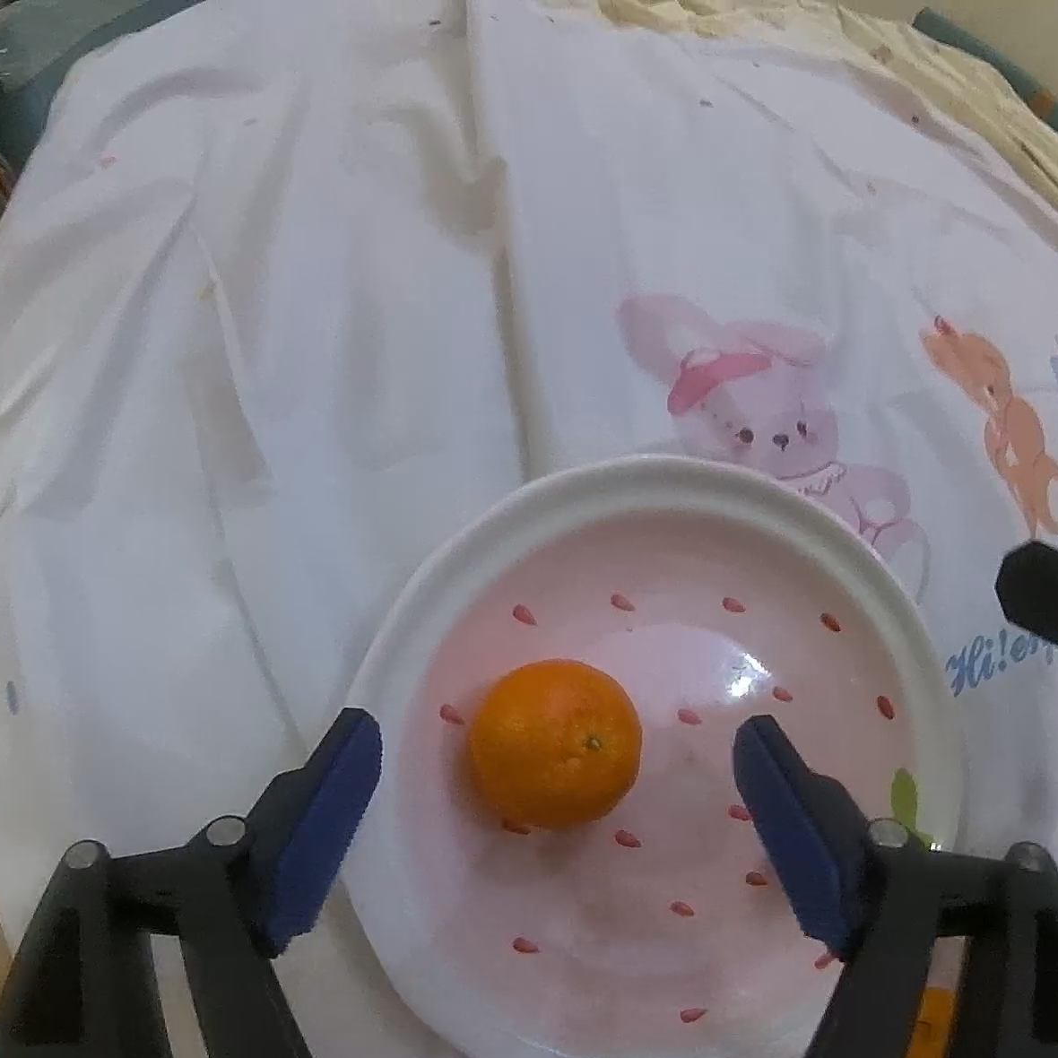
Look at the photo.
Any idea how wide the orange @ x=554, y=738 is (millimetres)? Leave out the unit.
44
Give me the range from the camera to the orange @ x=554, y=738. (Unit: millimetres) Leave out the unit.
129
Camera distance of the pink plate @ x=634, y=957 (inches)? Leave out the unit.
5.4
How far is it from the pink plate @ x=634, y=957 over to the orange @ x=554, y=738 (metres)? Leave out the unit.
0.081
